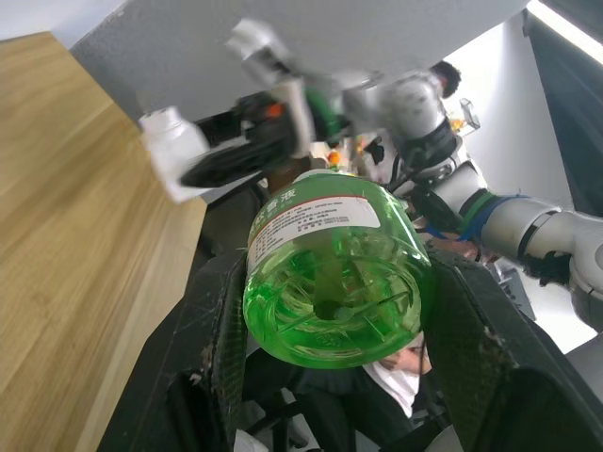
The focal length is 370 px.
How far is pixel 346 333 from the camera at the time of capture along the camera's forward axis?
0.284 feet

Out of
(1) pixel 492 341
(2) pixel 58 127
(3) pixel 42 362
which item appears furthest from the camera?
(2) pixel 58 127

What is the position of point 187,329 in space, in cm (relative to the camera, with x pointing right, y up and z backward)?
(-1.9, -1.8, -6.5)

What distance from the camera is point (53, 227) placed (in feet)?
1.014

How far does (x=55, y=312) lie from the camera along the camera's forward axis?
272mm

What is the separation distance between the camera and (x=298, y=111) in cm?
28.4

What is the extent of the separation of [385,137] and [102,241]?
28.9cm

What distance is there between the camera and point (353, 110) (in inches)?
13.22

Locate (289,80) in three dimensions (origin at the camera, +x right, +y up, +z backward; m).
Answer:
(-0.006, 0.113, -0.292)

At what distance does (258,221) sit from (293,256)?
22 mm

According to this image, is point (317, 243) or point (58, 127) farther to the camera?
point (58, 127)

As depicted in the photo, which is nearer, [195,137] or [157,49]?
[195,137]

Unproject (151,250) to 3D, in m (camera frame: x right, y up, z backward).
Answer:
(-0.158, -0.029, -0.405)

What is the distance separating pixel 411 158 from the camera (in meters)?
0.373

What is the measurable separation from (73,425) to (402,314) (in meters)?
0.263

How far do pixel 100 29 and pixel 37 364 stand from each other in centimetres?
52.5

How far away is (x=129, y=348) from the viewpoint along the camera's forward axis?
12.43 inches

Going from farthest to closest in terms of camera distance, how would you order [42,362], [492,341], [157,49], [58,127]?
[157,49], [58,127], [42,362], [492,341]

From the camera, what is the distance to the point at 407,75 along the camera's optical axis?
340 mm

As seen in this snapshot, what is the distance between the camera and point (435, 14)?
0.607 metres

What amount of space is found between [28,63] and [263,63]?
26.2 centimetres

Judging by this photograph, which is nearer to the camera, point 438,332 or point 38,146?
point 438,332
